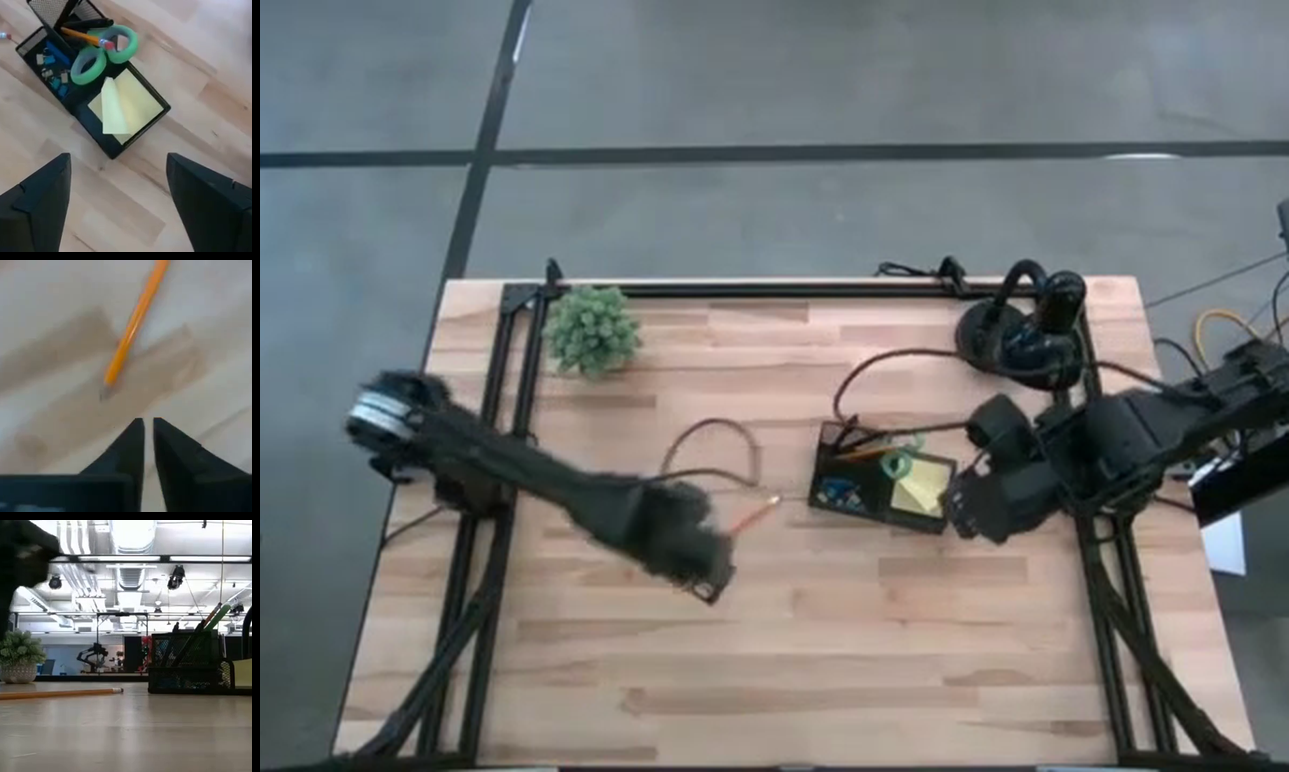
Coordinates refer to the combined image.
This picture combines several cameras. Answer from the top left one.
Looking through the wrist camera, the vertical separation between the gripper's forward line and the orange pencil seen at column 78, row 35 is 5.6 centimeters up.
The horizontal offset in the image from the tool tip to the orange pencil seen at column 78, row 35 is 3.7 centimeters to the left.
